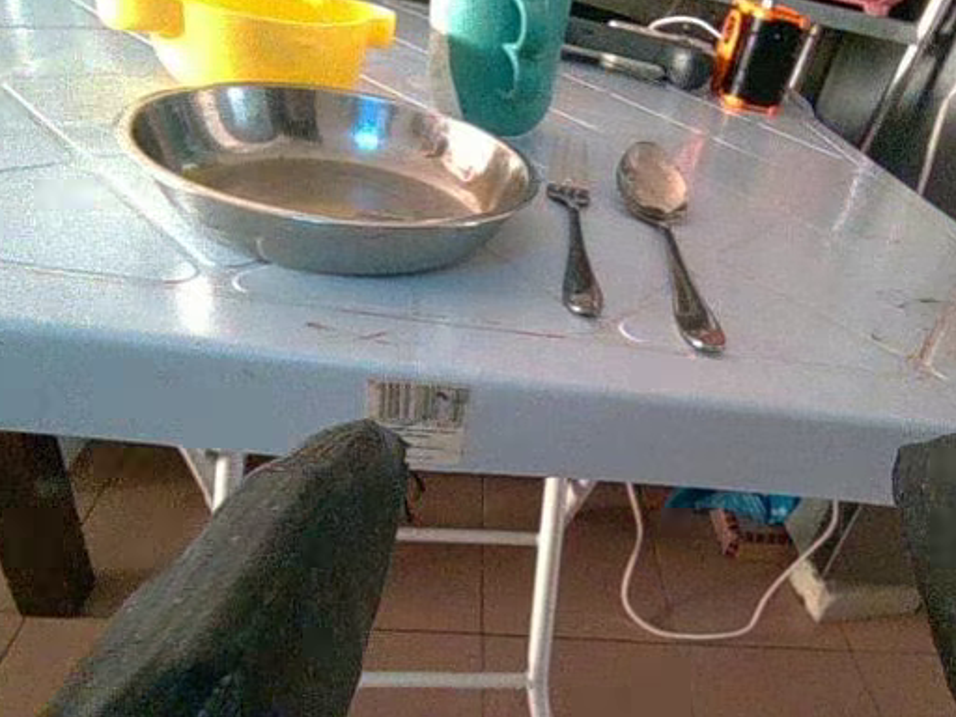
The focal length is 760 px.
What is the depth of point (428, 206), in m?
0.35
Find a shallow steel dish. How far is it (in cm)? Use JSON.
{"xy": [320, 180], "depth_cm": 34.2}
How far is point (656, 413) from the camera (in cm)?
27.1
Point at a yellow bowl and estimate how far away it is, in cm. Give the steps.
Pixel: (221, 27)
Endpoints: (110, 26), (392, 30)
Size in pixels = √((392 - 110)² + (30 - 26)²) = 282 px
True size ≈ 13.7 cm
Depth = focal length · true size / size in pixels = 760 · 13.7 / 282 = 36.9 cm
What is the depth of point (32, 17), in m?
0.50
